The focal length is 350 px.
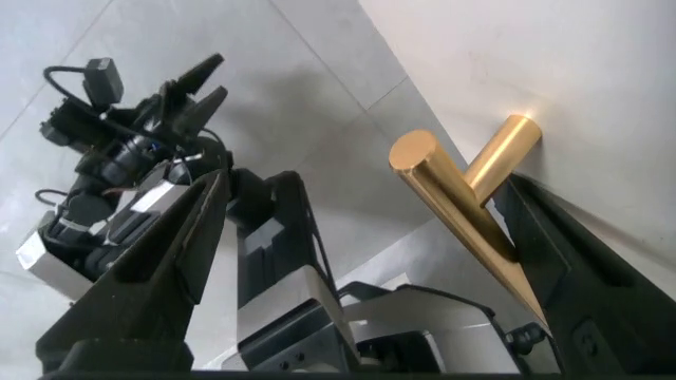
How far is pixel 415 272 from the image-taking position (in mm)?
879

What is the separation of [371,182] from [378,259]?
0.286 m

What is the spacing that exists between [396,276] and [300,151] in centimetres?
43.5

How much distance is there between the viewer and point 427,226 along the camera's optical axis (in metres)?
0.923

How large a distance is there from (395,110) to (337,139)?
0.419 feet

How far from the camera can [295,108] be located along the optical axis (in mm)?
640

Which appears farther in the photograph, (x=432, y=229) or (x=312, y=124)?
(x=432, y=229)

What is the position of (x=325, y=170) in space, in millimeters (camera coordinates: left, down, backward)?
(23, -42, -751)

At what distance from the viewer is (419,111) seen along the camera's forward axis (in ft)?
2.252

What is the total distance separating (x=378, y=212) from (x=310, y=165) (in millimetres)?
235

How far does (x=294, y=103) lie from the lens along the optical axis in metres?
0.633

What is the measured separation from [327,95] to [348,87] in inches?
1.55

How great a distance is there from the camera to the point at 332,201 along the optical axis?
0.817 meters

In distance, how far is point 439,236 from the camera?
2.917ft

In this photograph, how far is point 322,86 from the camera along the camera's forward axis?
0.617m

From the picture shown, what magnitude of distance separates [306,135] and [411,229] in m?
0.415

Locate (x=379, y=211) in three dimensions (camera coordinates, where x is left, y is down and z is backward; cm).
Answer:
(-10.7, 5.4, -86.4)

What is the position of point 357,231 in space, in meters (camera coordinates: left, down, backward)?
(-0.054, 0.109, -0.905)

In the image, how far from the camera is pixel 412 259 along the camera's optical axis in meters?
0.908
